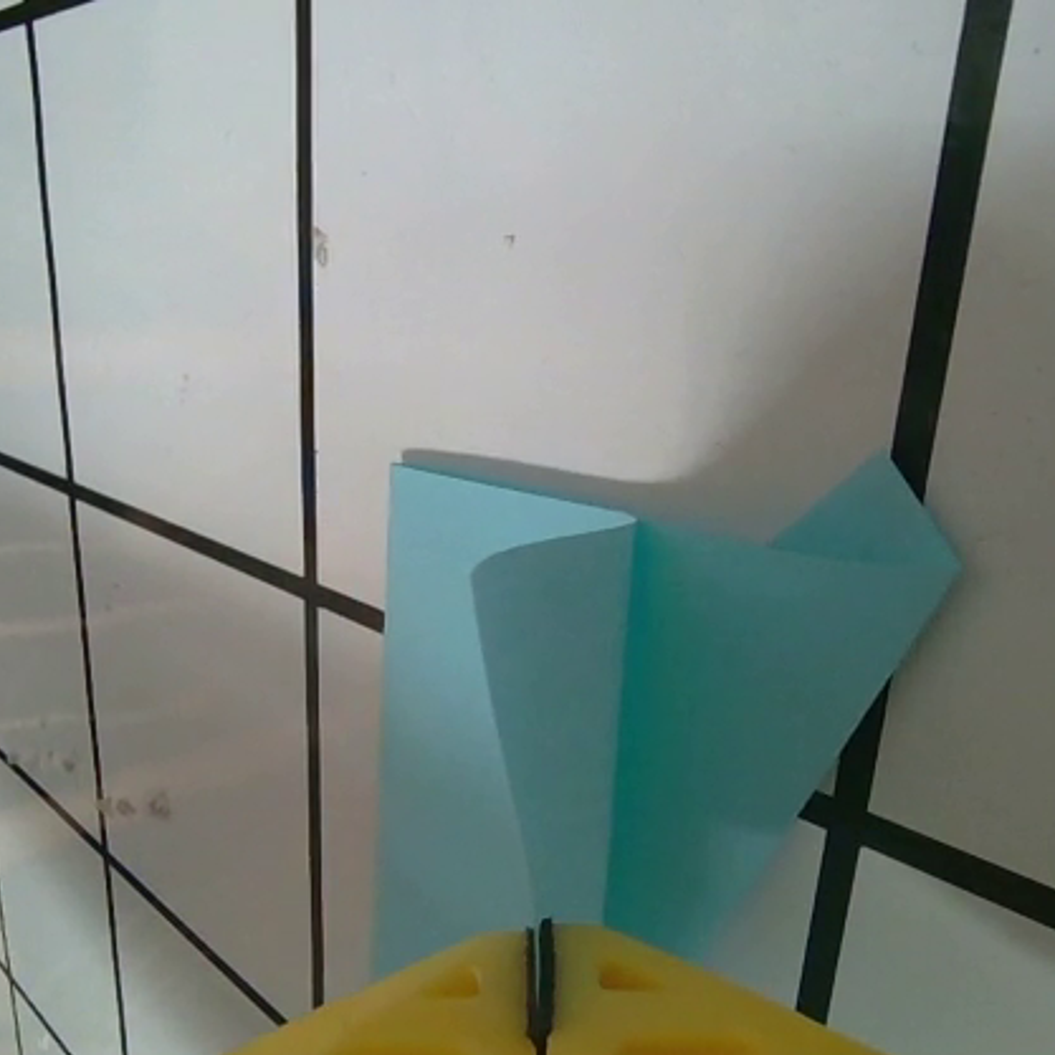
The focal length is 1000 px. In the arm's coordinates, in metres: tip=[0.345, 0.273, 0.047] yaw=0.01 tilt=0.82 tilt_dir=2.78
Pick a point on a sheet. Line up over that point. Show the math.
Sheet: pixel (648, 734)
Going straight down, the gripper lands at: (741, 871)
Offset right in the image ≈ -0.013 m
Offset up in the image ≈ 0.014 m
Image right, in the arm's axes = (cos(yaw), sin(yaw)) = (cos(0.01), sin(0.01)) = (1.000, 0.010)
Image up, in the arm's axes = (-sin(yaw), cos(yaw)) = (-0.010, 1.000)
Move = offset right × image right + offset up × image up = -0.013 × (1.000, 0.010) + 0.014 × (-0.010, 1.000) = (-0.013, 0.014) m
Goal = tip + move = (0.345, 0.273) + (-0.013, 0.014) = (0.332, 0.287) m
Distance to move = √((-0.013)² + 0.014²) = 0.019 m
Already lined up (within 0.02 m)? 0.019 < 0.02, so yes
